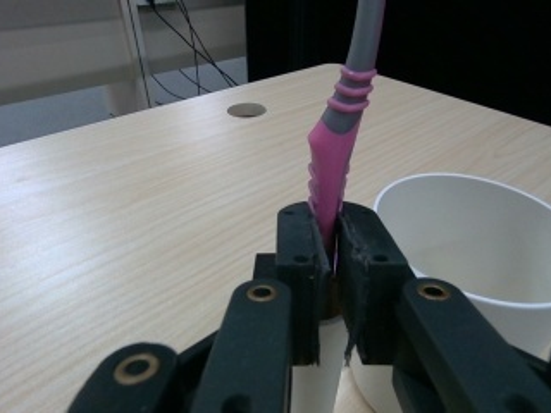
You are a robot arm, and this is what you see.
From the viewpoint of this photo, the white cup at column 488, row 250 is 0.167 meters away.
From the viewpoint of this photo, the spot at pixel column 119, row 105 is 1.809 meters away.
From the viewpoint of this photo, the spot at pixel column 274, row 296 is 0.070 meters away.
